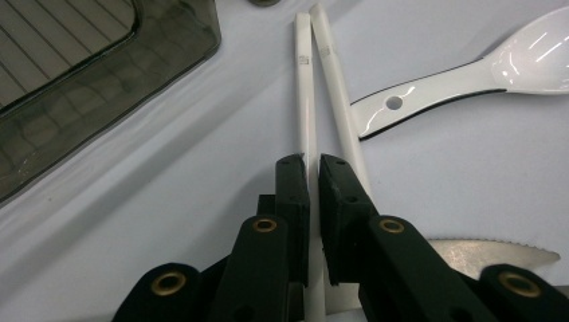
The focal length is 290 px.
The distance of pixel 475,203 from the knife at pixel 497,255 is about 3.1 centimetres.
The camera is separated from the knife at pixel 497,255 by 9.1 centimetres.
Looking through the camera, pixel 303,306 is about 8.2 centimetres away.
